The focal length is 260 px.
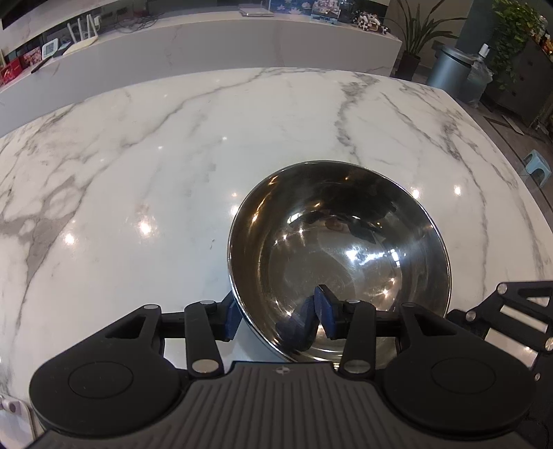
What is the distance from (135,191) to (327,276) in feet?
0.626

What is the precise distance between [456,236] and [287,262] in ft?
0.677

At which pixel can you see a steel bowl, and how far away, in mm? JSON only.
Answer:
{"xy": [346, 249], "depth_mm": 171}

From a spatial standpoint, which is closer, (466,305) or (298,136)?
(466,305)

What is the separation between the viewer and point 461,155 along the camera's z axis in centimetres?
32.9

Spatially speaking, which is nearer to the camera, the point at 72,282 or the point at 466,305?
the point at 72,282

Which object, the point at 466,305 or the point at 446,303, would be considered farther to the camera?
the point at 466,305

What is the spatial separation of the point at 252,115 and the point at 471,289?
320mm

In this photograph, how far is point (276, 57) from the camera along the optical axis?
1139 millimetres

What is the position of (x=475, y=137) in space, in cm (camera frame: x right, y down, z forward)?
(38.5, -18.4, 38.1)

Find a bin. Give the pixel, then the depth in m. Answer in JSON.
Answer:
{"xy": [449, 69], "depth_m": 1.169}

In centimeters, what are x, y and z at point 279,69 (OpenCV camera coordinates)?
(-0.3, -27.4, 38.0)

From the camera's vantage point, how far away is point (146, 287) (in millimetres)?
174

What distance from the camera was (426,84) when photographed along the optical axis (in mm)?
1396

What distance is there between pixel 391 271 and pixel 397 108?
33.3 centimetres

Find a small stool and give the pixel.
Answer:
(537, 162)

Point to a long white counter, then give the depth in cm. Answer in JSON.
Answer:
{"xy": [207, 38], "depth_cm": 95.9}

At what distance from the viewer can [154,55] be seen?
940 mm

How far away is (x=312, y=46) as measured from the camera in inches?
43.91

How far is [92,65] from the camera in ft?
2.707

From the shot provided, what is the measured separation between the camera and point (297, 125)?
295 millimetres

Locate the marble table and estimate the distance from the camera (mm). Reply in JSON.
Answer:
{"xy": [173, 173], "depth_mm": 234}
